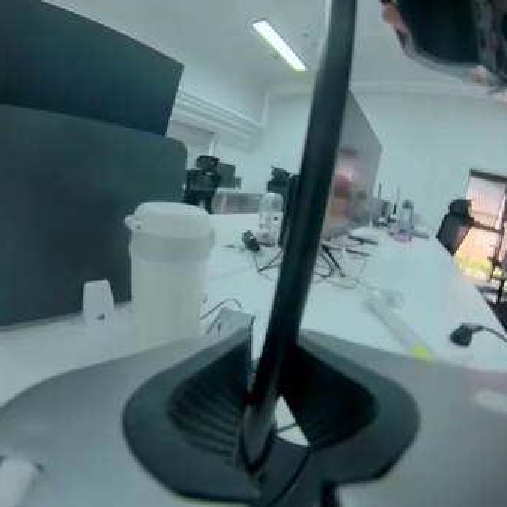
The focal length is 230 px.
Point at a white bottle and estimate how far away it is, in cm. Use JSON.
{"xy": [172, 265], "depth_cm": 19.1}
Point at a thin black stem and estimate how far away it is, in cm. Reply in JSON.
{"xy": [303, 191], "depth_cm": 6.9}
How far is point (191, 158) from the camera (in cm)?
400.8
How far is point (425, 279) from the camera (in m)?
0.643
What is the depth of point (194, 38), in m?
3.060
